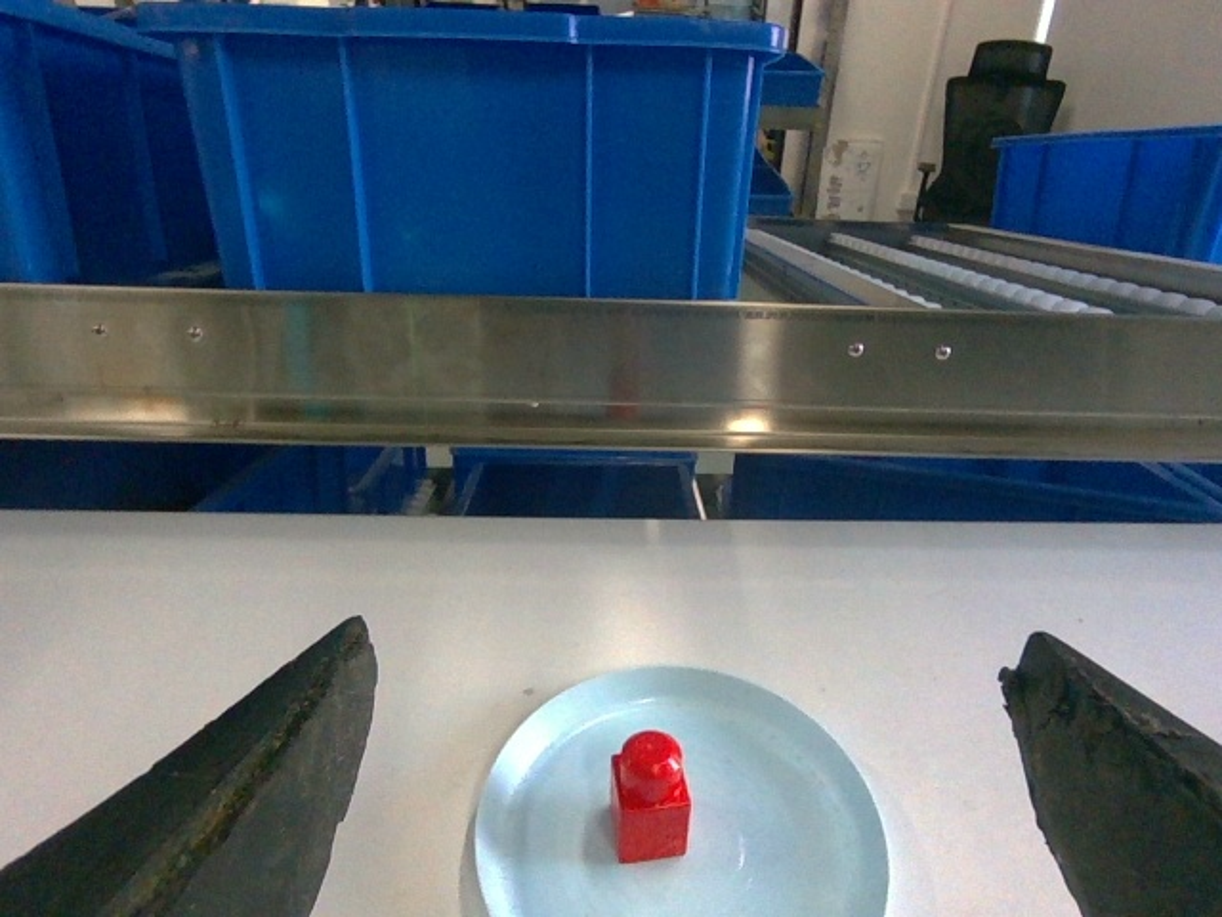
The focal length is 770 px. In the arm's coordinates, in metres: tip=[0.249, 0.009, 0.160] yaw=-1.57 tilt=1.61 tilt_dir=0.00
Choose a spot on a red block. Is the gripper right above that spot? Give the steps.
Red block: at (650, 799)
Where the gripper would land: below the image
Error right in the image: about 0.006 m
Error up in the image: about 0.145 m
Image right, in the arm's axes = (cos(yaw), sin(yaw)) = (cos(-1.57), sin(-1.57)) = (0.001, -1.000)
Image up, in the arm's axes = (-sin(yaw), cos(yaw)) = (1.000, 0.001)
Move = error right * image right + error up * image up = 0.006 * (0.001, -1.000) + 0.145 * (1.000, 0.001) = (0.145, -0.006) m
Target = tip + move = (0.249, 0.009) + (0.145, -0.006) = (0.394, 0.003) m
Distance to move = sqrt(0.145^2 + (-0.006)^2) = 0.145 m
Lined up (within 0.02 m)? 0.145 >= 0.02, so no
